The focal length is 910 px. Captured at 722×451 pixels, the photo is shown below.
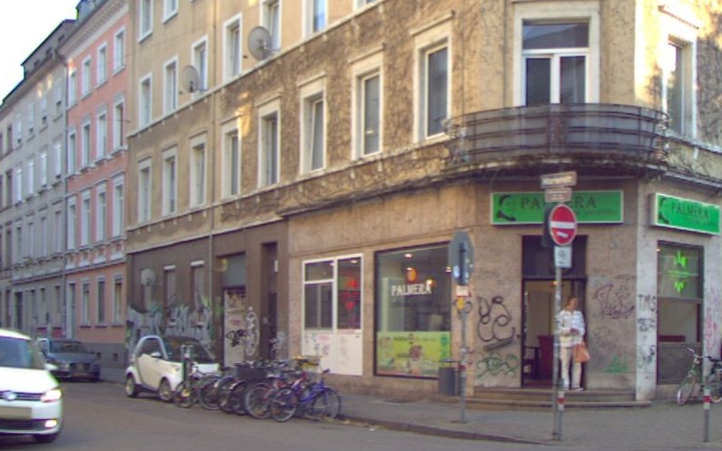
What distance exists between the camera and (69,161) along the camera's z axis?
42.9 m

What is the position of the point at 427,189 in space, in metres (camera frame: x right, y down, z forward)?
(1.40, -0.70, 19.30)

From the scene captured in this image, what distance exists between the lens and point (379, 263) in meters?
20.9

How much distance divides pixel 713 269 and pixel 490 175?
540cm

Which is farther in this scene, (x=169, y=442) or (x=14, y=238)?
(x=14, y=238)

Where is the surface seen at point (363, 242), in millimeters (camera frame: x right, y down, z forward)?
(50, 413, 21283)

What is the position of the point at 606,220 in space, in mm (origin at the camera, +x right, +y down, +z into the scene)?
(4707, -92, 17584)

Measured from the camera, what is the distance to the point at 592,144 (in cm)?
1658

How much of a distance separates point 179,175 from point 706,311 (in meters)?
18.6

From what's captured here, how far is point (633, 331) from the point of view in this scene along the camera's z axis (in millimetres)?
17293

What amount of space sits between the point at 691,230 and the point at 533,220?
3535mm

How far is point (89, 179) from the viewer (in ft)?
131

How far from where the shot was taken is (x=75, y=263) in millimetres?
41355

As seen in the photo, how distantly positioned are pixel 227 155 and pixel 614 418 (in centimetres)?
1653

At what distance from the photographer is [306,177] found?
943 inches

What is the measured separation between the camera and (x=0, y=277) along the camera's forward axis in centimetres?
5429

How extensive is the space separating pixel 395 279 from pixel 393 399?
119 inches

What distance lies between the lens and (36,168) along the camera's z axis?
47906 mm

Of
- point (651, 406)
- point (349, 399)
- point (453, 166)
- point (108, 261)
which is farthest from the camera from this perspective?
point (108, 261)

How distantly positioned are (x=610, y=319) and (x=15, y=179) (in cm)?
4249

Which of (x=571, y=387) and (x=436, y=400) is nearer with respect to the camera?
(x=571, y=387)

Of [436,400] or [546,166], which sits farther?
[436,400]

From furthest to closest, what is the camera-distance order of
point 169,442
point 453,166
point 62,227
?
point 62,227
point 453,166
point 169,442
